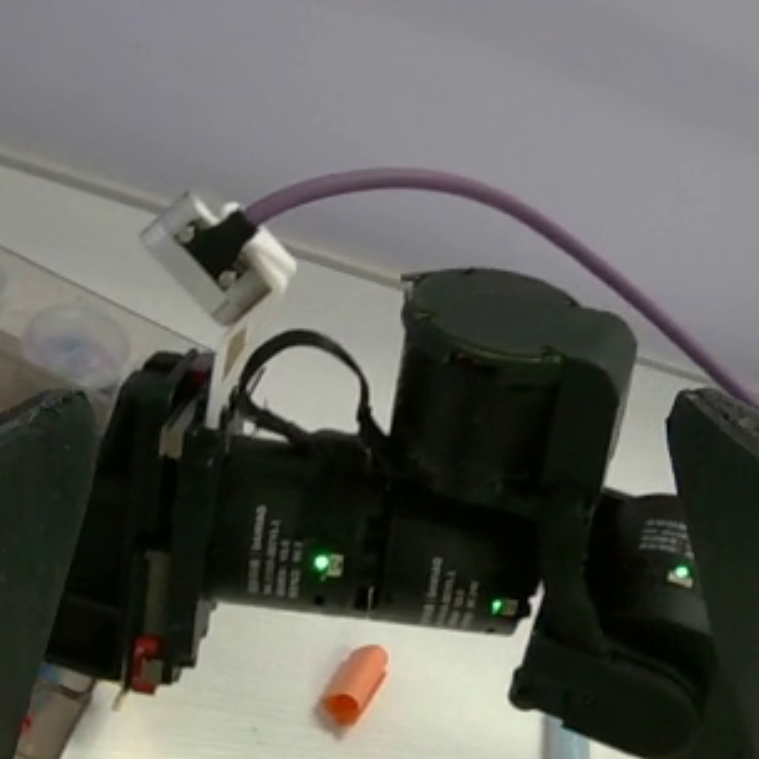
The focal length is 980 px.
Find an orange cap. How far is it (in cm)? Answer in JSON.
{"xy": [364, 673], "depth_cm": 51.0}
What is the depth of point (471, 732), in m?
0.53
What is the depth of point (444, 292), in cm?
29.6
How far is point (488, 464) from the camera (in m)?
0.28
